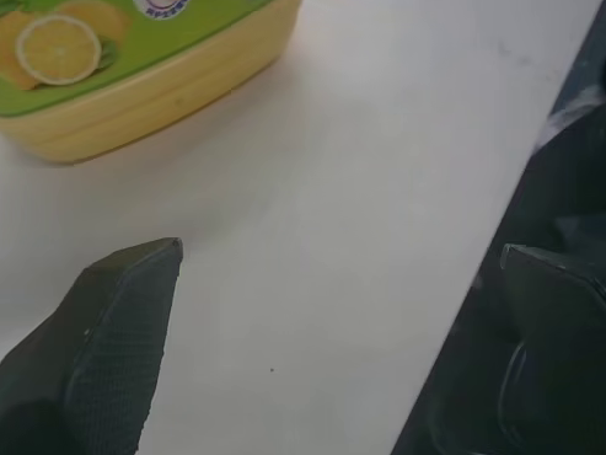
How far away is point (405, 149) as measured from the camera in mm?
211

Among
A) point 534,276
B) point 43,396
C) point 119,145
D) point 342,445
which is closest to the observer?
point 43,396

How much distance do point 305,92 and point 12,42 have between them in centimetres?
12.2

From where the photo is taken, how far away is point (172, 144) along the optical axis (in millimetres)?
218

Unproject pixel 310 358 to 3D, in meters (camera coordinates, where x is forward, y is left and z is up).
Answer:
(0.166, -0.003, -0.045)

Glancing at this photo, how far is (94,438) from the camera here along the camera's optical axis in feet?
0.20

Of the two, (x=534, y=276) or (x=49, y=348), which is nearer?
(x=49, y=348)

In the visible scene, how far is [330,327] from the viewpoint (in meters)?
0.17

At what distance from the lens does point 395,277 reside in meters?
0.18

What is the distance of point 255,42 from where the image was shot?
0.21 meters

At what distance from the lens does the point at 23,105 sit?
17.1cm

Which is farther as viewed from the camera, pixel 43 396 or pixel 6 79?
pixel 6 79

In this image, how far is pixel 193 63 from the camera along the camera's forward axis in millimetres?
197

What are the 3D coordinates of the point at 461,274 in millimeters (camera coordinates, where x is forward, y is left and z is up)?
(183, -60, -18)

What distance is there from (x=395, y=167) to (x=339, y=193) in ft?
0.09

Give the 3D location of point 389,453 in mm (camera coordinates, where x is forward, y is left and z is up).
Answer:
(152, -27, -72)

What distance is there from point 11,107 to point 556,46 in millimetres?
247

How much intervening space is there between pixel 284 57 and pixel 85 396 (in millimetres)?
213

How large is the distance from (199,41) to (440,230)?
0.400 feet

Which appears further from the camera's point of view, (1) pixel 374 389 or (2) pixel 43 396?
(1) pixel 374 389

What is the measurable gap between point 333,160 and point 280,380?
0.317 ft

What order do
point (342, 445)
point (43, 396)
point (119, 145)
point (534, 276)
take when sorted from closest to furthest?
point (43, 396) < point (534, 276) < point (342, 445) < point (119, 145)

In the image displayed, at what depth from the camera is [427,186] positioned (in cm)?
20.2
